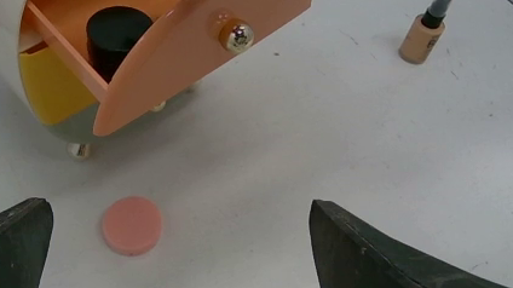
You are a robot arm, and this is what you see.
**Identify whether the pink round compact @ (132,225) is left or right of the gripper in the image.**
left

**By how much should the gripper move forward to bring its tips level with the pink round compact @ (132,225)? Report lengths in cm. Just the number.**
14.9

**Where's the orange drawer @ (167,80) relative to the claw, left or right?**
left

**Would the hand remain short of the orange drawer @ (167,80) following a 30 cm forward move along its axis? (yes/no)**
No.

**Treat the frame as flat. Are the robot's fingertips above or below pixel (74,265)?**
Above.

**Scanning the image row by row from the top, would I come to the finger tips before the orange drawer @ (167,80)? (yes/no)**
No.

